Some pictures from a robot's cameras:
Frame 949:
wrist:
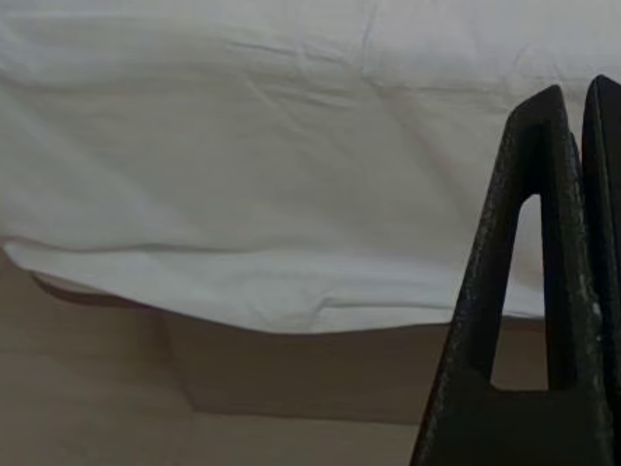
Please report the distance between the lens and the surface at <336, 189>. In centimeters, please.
That's 72 cm.

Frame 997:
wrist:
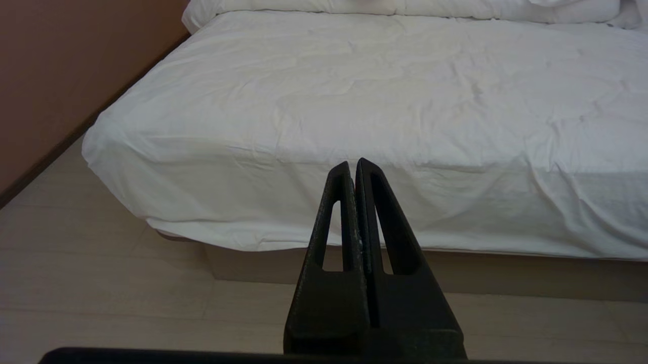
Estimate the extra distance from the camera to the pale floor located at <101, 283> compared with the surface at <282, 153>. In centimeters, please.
Roughly 38 cm farther from the camera.

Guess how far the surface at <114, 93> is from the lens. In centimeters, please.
I'd estimate 183 cm.

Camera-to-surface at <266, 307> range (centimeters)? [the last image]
Around 97 cm.

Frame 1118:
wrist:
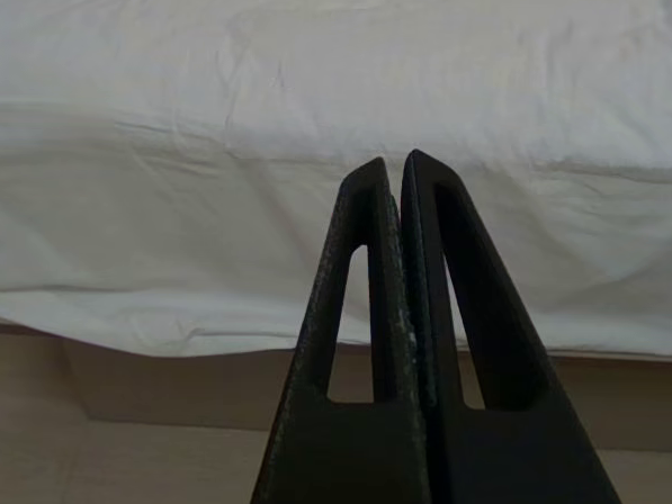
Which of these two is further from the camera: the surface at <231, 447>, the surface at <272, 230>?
The surface at <231, 447> lies farther out.

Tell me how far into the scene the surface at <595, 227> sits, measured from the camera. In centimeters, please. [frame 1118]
Somewhere near 67 cm.

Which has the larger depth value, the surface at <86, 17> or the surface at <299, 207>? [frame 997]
The surface at <86, 17> is further away.

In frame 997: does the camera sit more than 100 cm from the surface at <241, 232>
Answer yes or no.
no

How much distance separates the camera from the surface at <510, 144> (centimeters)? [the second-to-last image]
Somewhere near 64 cm.

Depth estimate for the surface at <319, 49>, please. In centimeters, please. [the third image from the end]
Roughly 65 cm.

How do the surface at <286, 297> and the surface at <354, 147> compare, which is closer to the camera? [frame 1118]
It's the surface at <354, 147>.

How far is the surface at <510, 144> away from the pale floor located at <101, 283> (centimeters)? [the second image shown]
118 cm or so.

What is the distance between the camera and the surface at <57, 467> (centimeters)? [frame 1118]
Close to 99 cm.

